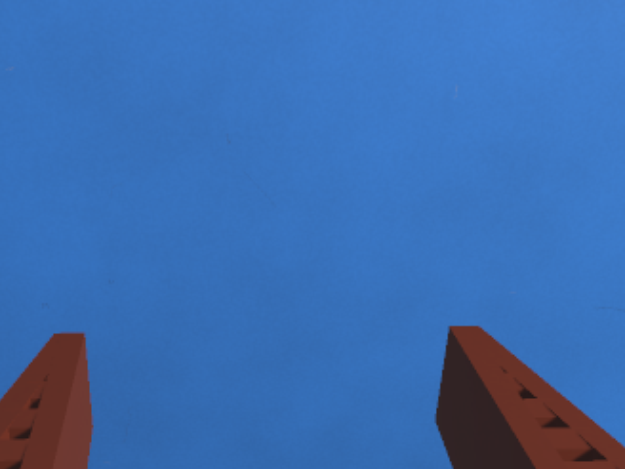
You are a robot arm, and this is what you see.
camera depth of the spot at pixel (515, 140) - 17 cm.
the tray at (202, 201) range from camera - 16 cm.
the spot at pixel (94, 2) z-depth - 14 cm.
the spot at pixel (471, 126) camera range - 16 cm.
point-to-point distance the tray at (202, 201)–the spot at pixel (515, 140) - 6 cm.
